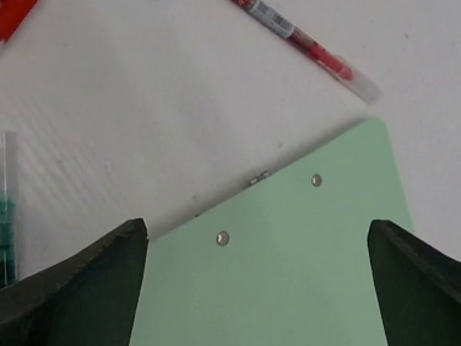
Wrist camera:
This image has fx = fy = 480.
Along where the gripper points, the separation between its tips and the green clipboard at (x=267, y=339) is 2.6 cm.
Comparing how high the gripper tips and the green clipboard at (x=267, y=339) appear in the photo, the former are higher.
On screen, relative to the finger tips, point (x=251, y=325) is lower.
